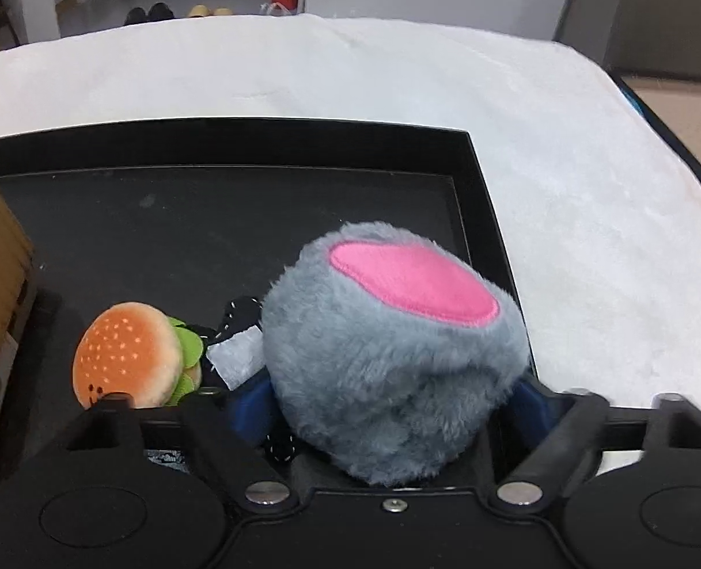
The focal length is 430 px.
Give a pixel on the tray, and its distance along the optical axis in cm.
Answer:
(245, 140), 24.1 cm

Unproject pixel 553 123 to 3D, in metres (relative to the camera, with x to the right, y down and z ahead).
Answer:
(0.176, -0.141, 0.329)

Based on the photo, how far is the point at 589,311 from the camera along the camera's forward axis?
0.674 ft

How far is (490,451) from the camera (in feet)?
0.53

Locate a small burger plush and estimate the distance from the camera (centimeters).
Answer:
(133, 356), 13.9 centimeters

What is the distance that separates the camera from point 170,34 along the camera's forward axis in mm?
426

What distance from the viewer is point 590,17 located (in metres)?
1.03

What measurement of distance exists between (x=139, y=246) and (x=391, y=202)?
14.4 cm

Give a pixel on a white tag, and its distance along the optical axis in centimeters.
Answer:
(237,347), 16.0 centimeters

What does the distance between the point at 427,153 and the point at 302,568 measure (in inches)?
9.33

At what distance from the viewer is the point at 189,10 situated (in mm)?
1694

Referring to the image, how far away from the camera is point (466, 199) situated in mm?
234

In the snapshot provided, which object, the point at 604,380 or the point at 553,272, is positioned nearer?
the point at 604,380

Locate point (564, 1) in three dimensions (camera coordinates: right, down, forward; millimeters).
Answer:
(733, -1006, 1140)

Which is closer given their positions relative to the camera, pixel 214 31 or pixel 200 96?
pixel 200 96

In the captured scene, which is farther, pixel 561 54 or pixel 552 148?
pixel 561 54

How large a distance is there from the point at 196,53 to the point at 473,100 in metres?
0.29

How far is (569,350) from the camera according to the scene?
0.19 m

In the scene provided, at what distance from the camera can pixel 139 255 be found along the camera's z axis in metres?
0.21

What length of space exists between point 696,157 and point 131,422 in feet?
1.61
